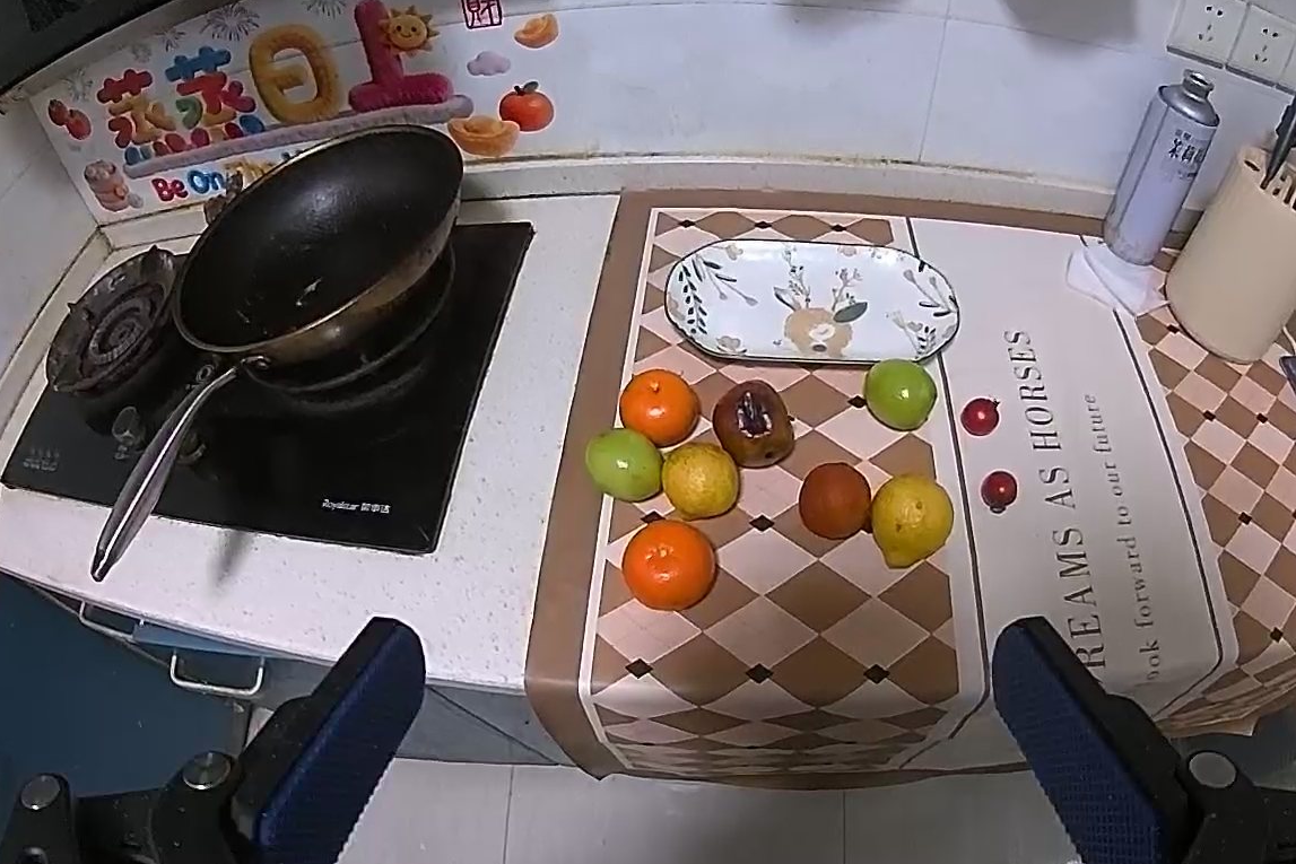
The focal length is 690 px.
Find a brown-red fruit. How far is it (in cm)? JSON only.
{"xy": [834, 500], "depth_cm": 48.9}
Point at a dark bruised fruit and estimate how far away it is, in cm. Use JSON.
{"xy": [755, 424], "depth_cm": 51.6}
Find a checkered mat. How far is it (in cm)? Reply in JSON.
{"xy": [781, 613], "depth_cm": 48.6}
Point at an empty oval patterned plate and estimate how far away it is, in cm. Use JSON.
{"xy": [811, 316], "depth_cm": 64.7}
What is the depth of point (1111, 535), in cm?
50.8
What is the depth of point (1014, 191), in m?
0.743
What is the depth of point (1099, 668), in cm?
44.2
